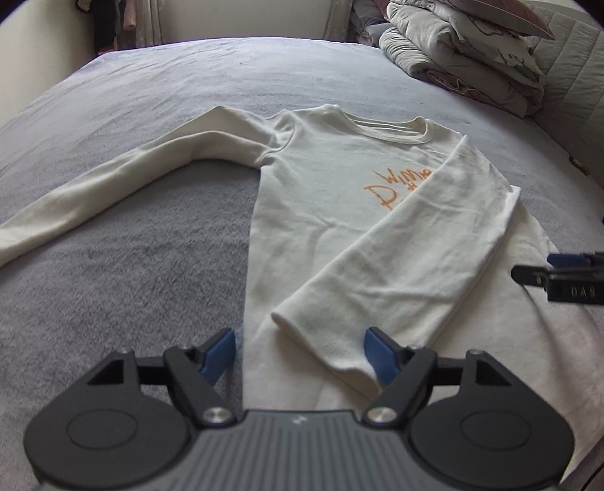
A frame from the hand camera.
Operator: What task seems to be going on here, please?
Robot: A long-sleeved top appears to be being folded on a bed.
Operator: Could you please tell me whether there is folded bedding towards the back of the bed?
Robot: Yes, there is.
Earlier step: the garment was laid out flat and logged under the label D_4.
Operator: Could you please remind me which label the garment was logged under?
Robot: D_4
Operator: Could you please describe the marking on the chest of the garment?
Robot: It has orange lettering that is partly covered by a folded sleeve.
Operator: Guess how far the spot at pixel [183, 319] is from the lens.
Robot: 16.5 cm
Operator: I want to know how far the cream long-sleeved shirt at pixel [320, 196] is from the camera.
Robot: 23.6 cm
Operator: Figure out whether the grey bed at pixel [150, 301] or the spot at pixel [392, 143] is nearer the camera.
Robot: the grey bed at pixel [150, 301]
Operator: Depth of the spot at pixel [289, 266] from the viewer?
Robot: 18.6 cm
